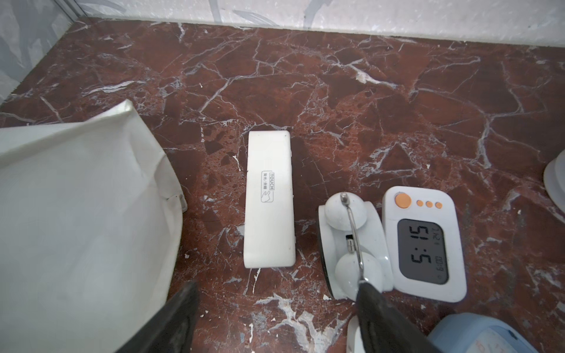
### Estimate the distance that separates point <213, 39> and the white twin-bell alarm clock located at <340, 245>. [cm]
43.3 centimetres.

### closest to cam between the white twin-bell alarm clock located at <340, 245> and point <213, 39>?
The white twin-bell alarm clock located at <340, 245>.

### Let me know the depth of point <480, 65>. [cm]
31.5 centimetres.

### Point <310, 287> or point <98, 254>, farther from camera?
Point <310, 287>.

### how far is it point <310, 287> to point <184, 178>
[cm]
21.7 centimetres.

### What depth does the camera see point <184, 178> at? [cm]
29.0 centimetres.

